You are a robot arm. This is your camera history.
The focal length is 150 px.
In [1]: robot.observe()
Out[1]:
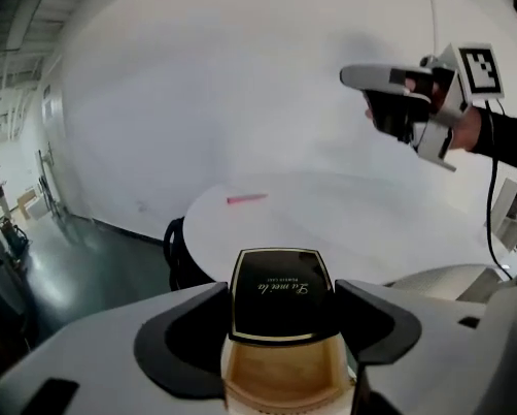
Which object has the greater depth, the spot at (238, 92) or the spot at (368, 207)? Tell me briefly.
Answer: The spot at (238, 92) is further away.
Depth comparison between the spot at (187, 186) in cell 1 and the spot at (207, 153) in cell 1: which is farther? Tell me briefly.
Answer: The spot at (187, 186) in cell 1 is the farther one.
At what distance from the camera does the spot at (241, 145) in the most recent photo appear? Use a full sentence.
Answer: The camera is 72.1 cm from the spot at (241, 145) in the most recent photo.
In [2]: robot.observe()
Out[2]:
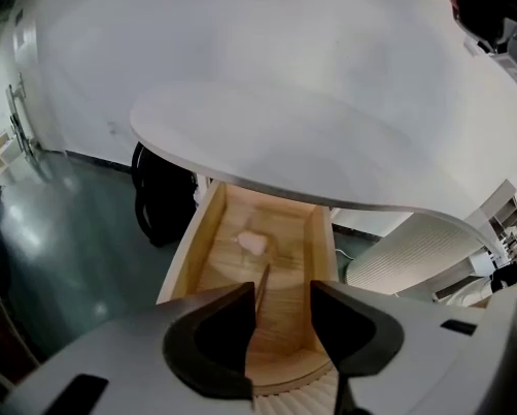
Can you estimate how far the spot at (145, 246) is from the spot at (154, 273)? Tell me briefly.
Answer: About 16.0 cm, straight-line.
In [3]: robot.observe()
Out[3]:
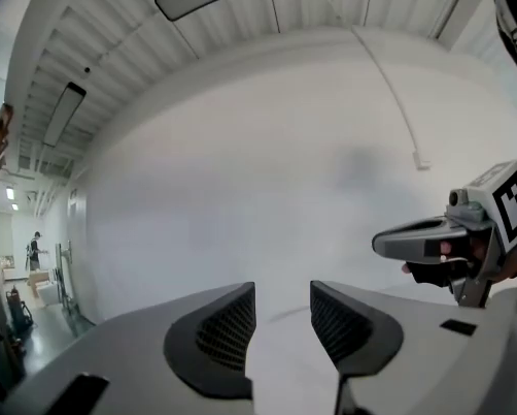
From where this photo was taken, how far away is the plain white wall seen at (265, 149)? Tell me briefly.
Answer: 74.9 cm or so.
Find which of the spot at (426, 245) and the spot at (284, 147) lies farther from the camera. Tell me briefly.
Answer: The spot at (284, 147) is the farther one.
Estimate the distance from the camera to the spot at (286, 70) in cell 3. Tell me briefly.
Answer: Looks like 74.8 cm.
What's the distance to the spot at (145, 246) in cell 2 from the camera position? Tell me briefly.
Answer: The spot at (145, 246) in cell 2 sits about 69.9 cm away.
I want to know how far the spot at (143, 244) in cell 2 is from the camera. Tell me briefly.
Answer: Around 70.5 cm.
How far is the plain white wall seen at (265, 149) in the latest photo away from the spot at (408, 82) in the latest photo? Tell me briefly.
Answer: I'd say 97.9 cm.
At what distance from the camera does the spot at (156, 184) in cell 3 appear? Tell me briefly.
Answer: Its depth is about 97.7 cm.
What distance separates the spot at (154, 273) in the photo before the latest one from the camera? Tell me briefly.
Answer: It's 61.4 cm away.
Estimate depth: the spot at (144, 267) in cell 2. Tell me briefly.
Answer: Somewhere near 62.2 cm.
